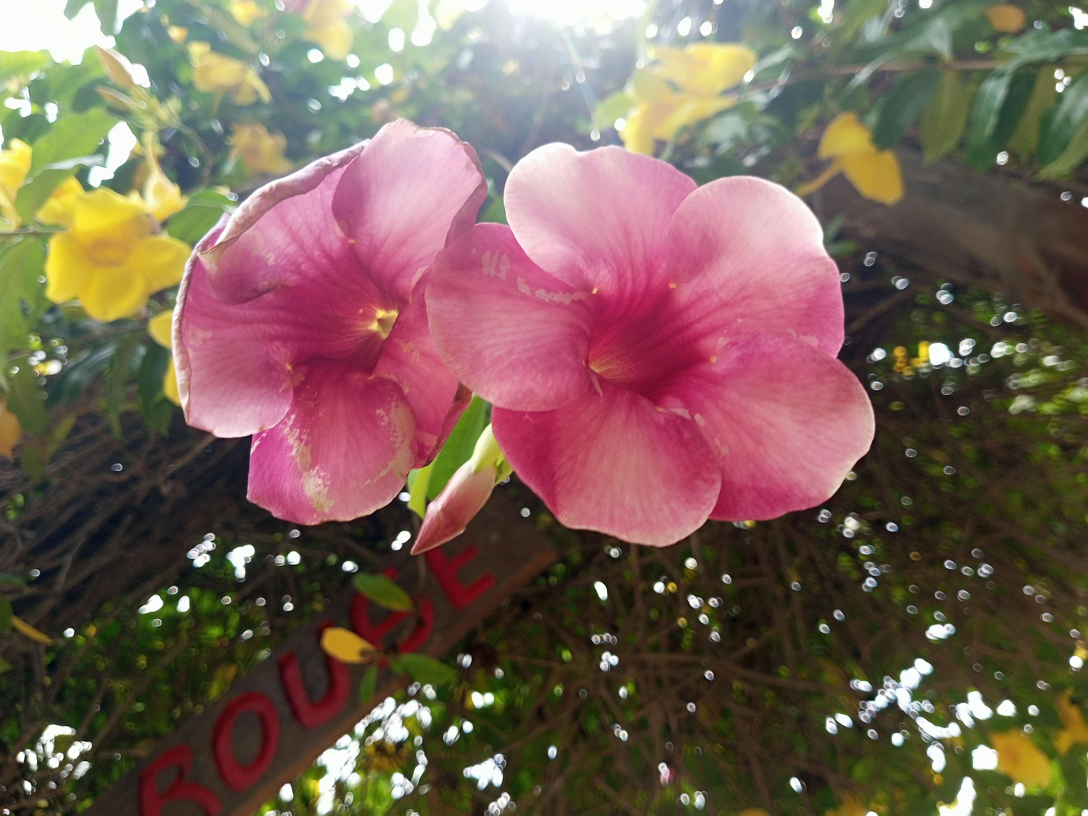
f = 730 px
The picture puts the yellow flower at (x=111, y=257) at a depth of 30.2 cm.
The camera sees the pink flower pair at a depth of 15.4 cm.
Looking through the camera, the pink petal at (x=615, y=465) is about 15.5 cm away.
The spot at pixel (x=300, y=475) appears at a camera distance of 16.7 cm.
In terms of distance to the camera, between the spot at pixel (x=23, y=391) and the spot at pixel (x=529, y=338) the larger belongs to the spot at pixel (x=23, y=391).
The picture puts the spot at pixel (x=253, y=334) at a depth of 16.4 cm.
